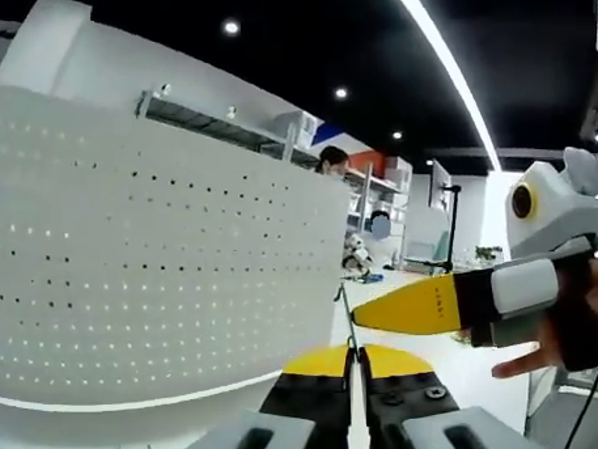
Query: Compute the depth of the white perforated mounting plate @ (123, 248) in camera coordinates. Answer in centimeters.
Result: I'd estimate 27.6 centimeters.
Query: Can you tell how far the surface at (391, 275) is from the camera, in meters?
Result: Around 1.760 meters.
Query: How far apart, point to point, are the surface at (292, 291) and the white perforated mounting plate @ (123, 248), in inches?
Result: I get 11.2 inches.
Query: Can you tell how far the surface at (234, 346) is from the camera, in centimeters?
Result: Estimated at 39.3 centimeters.
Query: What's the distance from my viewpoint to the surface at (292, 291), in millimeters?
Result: 467 millimeters or so.
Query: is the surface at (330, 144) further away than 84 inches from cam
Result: yes
